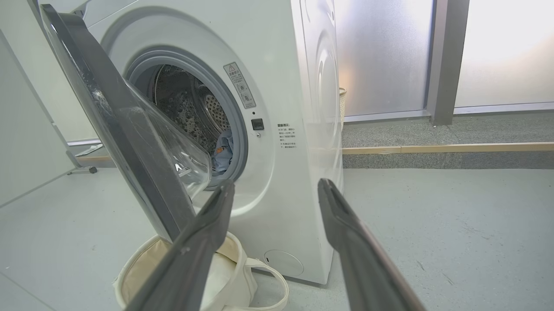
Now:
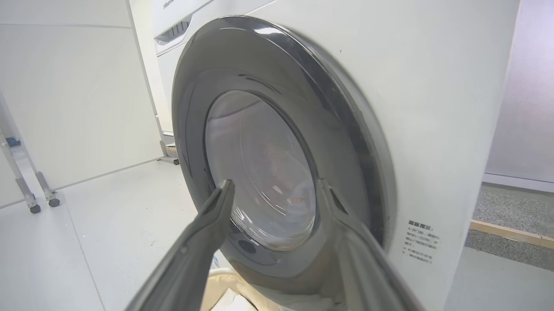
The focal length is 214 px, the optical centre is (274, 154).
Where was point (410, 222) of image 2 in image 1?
[278, 125]
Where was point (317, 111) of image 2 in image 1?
[203, 62]
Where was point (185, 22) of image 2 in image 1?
[79, 10]
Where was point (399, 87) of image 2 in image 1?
[248, 39]
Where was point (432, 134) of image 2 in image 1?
[272, 65]
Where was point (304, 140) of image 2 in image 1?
[201, 86]
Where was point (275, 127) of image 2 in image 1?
[183, 89]
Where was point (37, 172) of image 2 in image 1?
out of view
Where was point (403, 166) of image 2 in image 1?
[264, 90]
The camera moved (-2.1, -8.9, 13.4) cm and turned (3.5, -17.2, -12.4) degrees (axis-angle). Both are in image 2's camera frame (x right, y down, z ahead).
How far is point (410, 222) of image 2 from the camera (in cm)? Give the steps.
Match in image 1: (278, 125)
Lens distortion: small
Corrected for the turn = (278, 125) rotated by (-3.5, 17.2, 12.4) degrees = (349, 146)
Disparity in y = 146 - 222 = -76 px
Pixels from centre = 146 - 154 = -8 px
Depth = (focal length * move down - pixels from centre * move ahead) / disparity = (214 * (-8.9) - (-8) * 13.4) / (-76) = (-1904.6 - (-107.2)) / (-76) = -1797.4 / (-76) = 23.7 cm
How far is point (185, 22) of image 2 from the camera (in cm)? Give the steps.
Match in image 1: (79, 10)
Lens distortion: too large to triangulate
Estimated depth: about 40.0 cm
